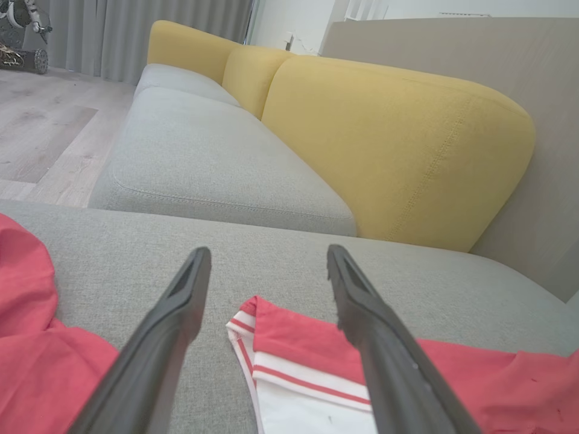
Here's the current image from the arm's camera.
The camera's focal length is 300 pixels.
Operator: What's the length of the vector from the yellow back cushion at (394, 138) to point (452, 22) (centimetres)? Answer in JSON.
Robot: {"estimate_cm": 59.9}
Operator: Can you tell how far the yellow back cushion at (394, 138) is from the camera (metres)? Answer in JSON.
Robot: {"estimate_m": 0.702}
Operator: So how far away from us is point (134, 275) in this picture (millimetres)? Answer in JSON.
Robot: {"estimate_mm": 249}
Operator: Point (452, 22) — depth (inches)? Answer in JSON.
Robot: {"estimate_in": 38.7}
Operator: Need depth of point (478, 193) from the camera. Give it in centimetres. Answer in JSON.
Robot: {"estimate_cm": 67.9}
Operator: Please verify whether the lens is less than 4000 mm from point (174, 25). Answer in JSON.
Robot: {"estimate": true}
